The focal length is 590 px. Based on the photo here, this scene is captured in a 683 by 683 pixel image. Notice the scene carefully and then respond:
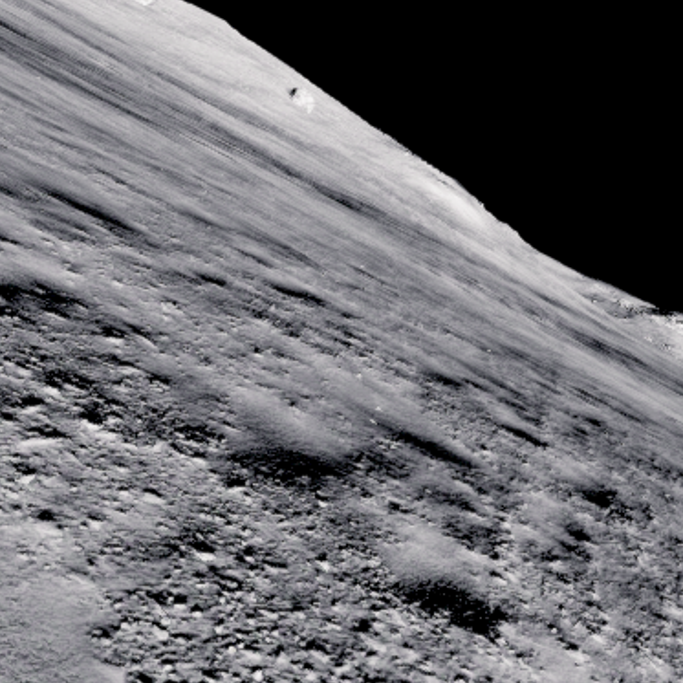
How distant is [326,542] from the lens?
9.45ft

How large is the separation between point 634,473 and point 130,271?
686cm

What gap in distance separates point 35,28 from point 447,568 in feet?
109

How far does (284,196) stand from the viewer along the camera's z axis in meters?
17.1

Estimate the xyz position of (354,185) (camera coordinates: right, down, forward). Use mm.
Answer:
(967, -12679, 49392)

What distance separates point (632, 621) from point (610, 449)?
5.08 meters

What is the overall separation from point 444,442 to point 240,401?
212cm

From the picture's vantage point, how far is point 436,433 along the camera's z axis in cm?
528

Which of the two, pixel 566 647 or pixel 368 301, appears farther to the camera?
pixel 368 301

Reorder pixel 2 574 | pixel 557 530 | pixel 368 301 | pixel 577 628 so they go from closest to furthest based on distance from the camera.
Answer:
1. pixel 2 574
2. pixel 577 628
3. pixel 557 530
4. pixel 368 301

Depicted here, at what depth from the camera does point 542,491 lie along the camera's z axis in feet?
17.5

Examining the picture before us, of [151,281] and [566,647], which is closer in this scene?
[566,647]

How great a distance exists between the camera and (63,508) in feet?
7.19

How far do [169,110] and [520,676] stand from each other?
25.7 m

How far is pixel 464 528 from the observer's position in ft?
12.6

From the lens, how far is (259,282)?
22.6 feet

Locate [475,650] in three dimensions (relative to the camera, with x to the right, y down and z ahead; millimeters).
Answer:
(631, 1470, 2707)

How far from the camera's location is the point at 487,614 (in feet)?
9.99

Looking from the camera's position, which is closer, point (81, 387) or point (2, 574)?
point (2, 574)

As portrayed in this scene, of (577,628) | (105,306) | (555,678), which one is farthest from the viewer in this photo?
(105,306)

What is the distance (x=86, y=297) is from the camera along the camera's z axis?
13.3 ft

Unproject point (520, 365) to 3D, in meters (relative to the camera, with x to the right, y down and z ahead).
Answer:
(3.41, 0.49, 11.33)

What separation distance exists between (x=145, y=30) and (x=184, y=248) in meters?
74.2
